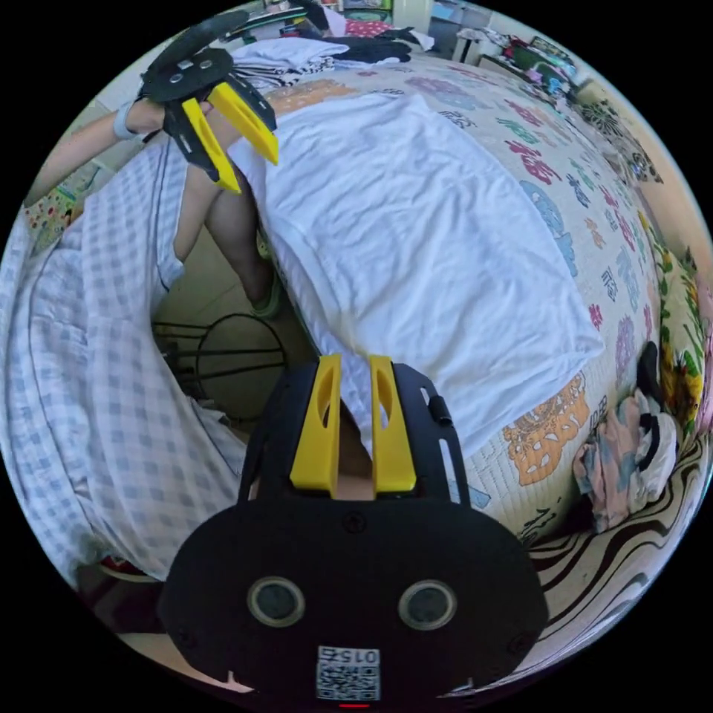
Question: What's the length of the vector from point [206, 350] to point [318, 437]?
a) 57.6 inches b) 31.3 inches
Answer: b

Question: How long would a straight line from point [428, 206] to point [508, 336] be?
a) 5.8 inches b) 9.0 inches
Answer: a

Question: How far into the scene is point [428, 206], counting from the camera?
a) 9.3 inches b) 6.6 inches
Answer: b

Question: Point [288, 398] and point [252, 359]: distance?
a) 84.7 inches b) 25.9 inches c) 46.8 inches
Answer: b

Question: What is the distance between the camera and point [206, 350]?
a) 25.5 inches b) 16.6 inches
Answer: a

